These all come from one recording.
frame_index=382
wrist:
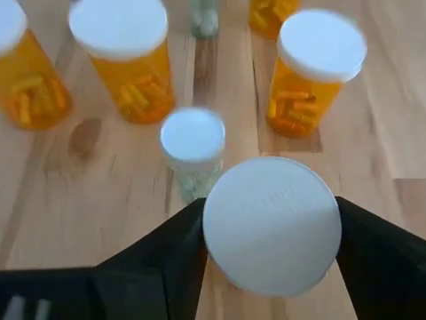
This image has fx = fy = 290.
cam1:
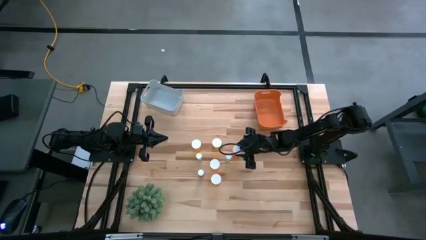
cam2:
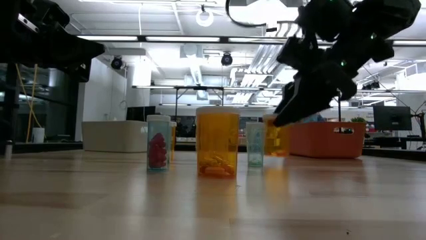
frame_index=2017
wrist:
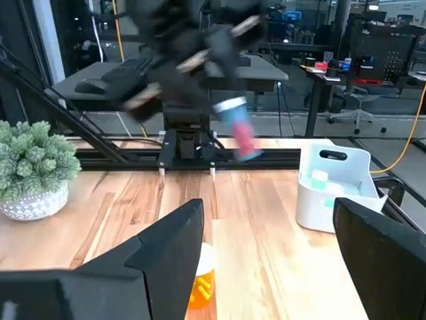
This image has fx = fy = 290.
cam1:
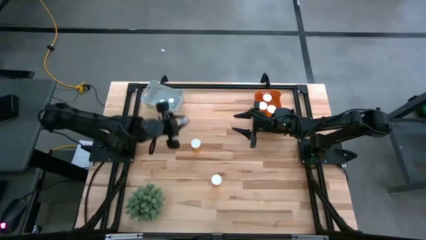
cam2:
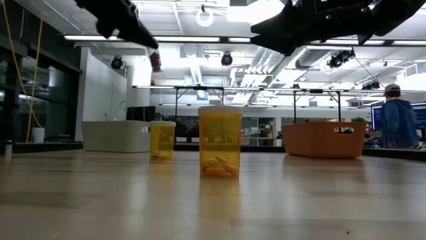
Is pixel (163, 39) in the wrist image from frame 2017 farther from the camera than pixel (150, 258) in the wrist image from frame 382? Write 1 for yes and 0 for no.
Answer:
1
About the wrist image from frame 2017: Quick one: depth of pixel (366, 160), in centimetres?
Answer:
54.9
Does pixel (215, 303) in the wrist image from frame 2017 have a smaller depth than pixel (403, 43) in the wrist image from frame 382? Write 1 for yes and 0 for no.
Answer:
0
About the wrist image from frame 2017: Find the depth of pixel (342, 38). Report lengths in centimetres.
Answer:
320.8
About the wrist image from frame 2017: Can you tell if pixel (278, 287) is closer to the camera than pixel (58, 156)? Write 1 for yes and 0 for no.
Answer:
1
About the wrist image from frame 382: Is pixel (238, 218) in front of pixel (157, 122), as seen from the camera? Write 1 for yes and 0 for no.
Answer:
1
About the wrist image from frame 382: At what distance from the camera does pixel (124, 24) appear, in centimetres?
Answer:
14.5
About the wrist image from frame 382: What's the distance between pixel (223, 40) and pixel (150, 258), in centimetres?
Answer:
20.6
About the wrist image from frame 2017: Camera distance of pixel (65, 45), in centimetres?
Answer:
330.7
